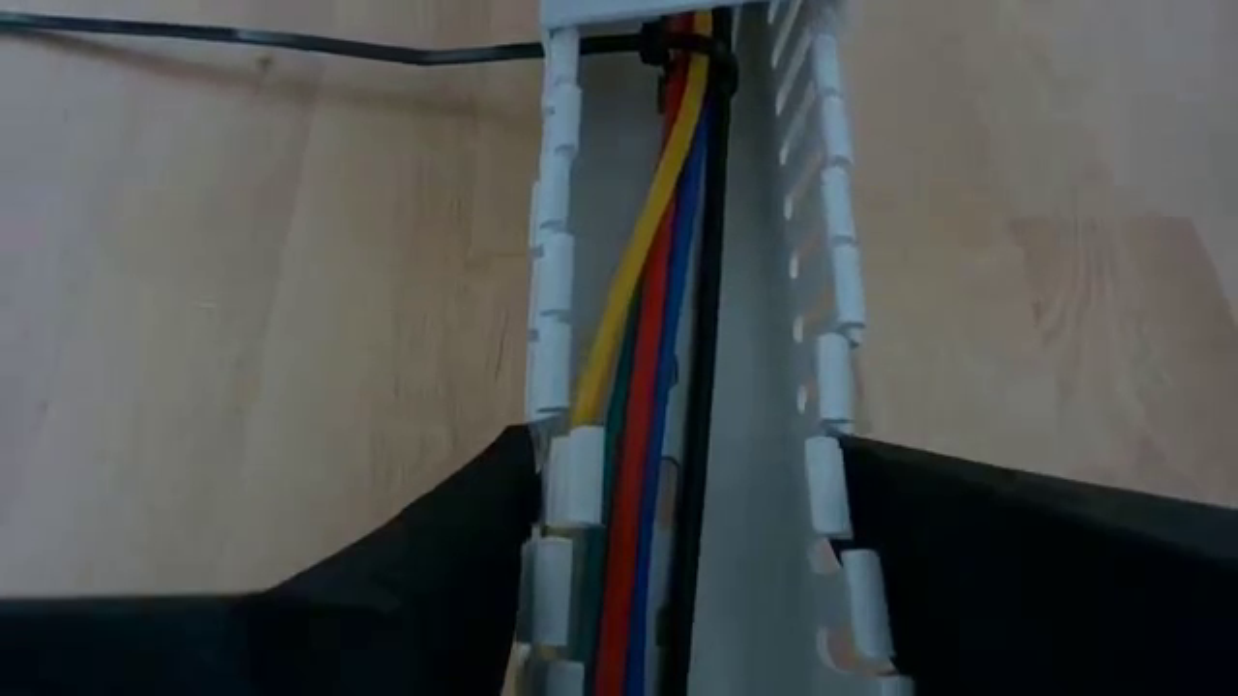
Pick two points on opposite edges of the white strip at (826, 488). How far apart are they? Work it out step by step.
Physical span ≈ 1.4 cm
Edges: (821, 436), (832, 536)
Apparent span = √((832 - 821)² + (536 - 436)²) = 101 px
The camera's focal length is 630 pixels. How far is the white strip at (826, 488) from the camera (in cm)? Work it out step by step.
Depth = focal length · physical span / apparent span = 630 · 1.4 / 101 = 8.7 cm
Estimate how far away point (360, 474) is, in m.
0.12
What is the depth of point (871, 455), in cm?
8.2
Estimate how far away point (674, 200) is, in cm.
11.4
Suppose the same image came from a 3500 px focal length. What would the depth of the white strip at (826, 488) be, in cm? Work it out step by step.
Depth = focal length · physical span / apparent span = 3500 · 1.4 / 101 = 48.5 cm
